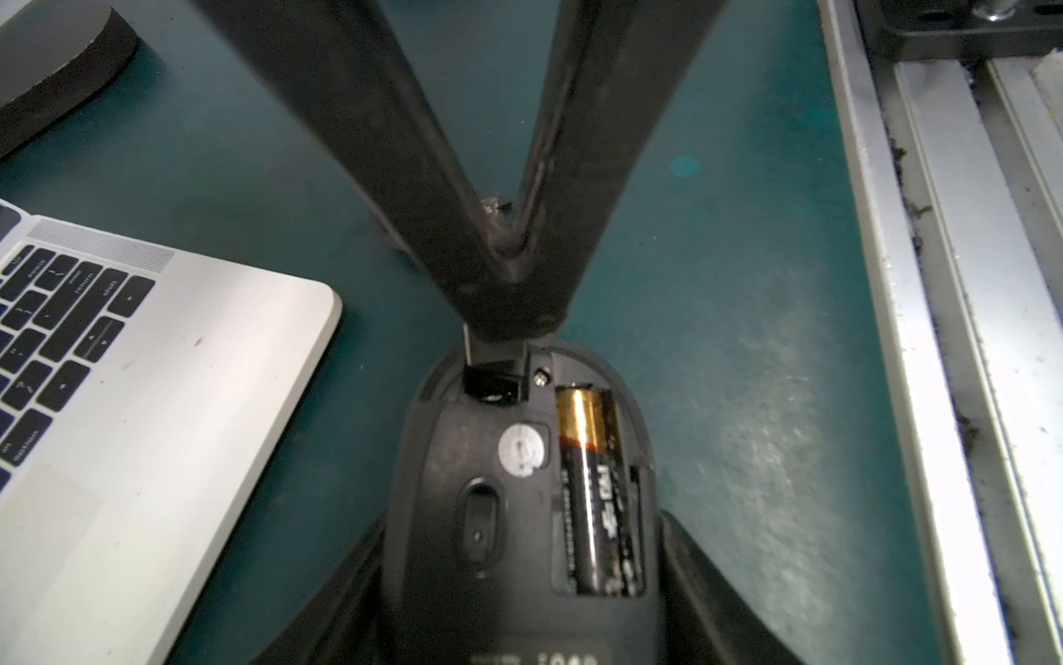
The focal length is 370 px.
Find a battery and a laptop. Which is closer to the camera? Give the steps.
Battery: pixel (599, 555), depth ≈ 6.7 cm
Laptop: pixel (160, 347), depth ≈ 14.5 cm
Comparison: 6.7 < 14.5
Closer: battery
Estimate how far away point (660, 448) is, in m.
0.106
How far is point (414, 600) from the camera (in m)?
0.062
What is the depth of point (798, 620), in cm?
8.6
